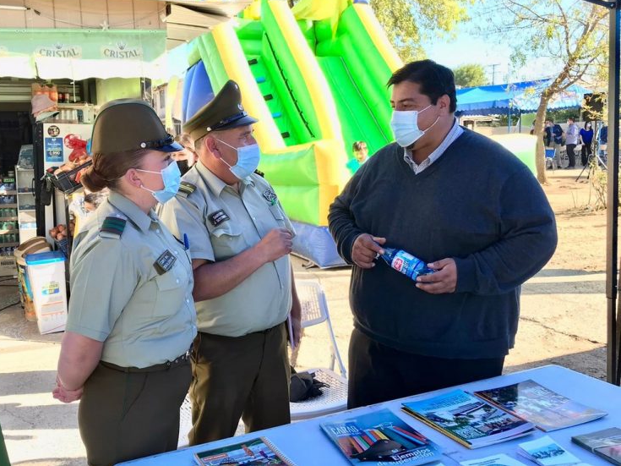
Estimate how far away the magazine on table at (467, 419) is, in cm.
157.1
